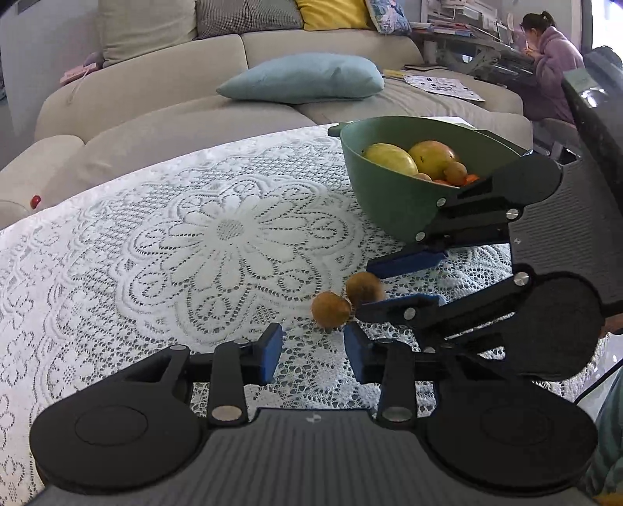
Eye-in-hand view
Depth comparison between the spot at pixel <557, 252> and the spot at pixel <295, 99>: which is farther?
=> The spot at pixel <295, 99>.
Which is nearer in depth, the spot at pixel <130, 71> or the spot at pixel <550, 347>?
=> The spot at pixel <550, 347>.
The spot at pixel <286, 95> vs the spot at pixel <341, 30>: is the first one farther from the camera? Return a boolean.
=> False
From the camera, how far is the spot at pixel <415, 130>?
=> 31.5 centimetres.
